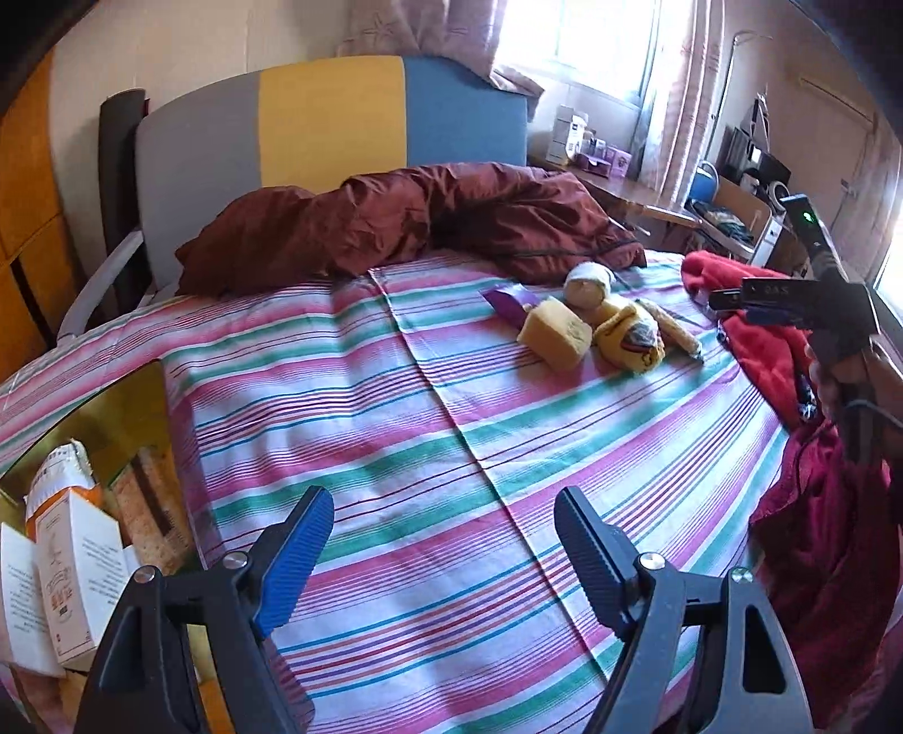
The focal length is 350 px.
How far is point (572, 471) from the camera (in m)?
0.24
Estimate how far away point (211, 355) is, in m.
0.28
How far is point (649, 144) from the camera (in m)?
1.06
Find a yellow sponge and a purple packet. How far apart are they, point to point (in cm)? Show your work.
Yellow sponge: at (553, 330), depth ≈ 28.7 cm
Purple packet: at (512, 299), depth ≈ 33.6 cm
Gap in the image plane ≈ 4.7 cm
Depth gap = 33.6 − 28.7 = 4.9 cm
Total distance = √(gap in the image plane² + depth gap²) = √(4.7² + 4.9²) = 6.8 cm
